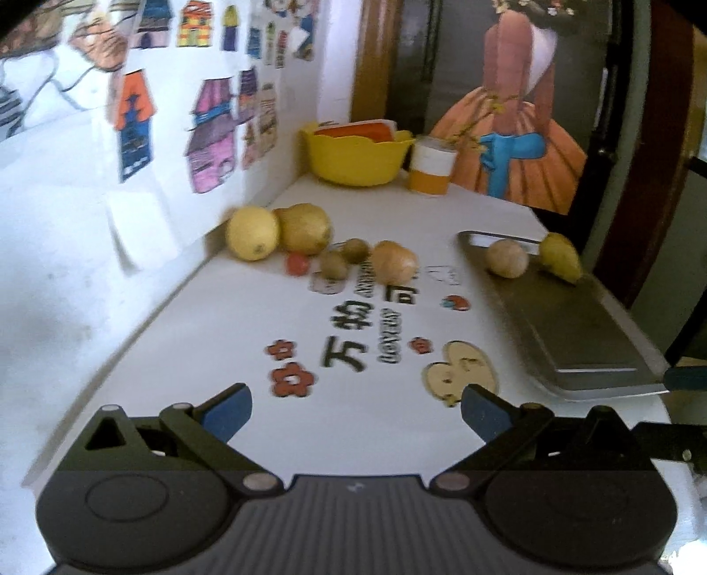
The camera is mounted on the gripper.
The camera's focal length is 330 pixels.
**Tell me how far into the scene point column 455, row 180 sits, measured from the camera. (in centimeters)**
93.2

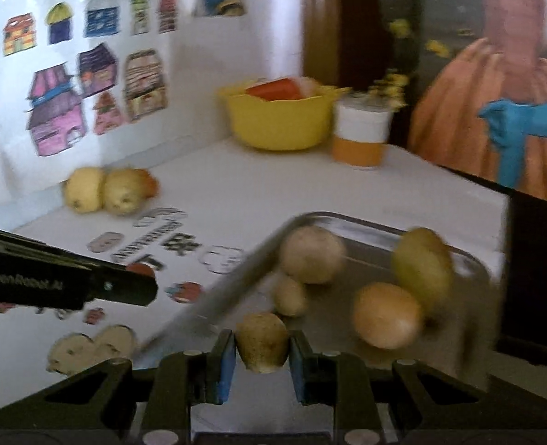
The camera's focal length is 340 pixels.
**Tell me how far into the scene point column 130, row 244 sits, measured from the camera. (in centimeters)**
33.1

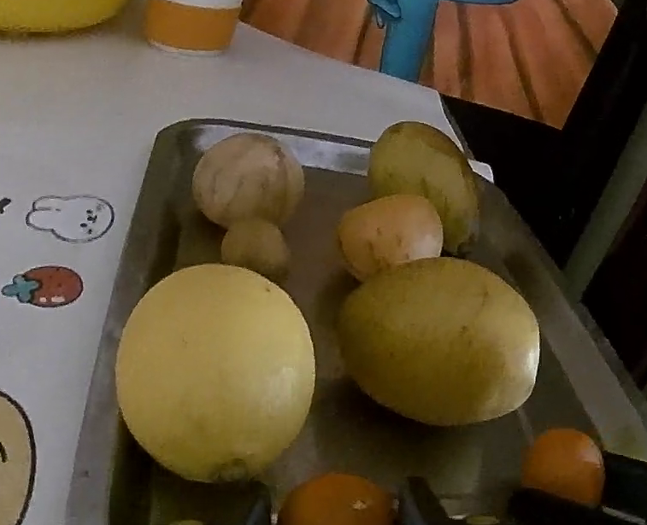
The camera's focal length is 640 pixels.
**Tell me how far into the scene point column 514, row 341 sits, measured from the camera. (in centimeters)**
19.2

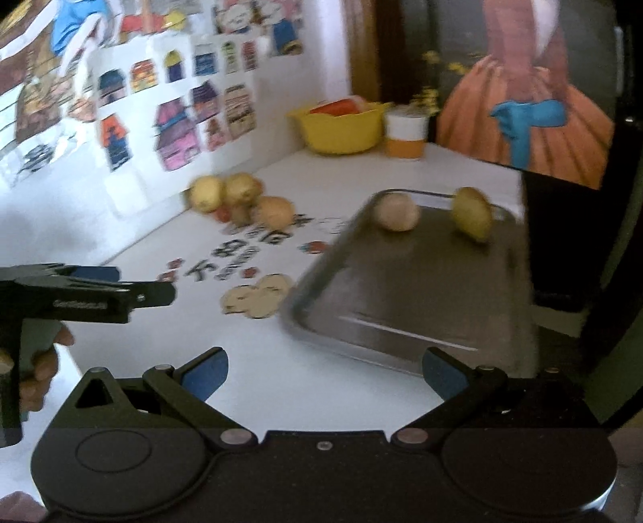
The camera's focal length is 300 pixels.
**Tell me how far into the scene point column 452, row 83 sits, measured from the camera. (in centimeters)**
69.1

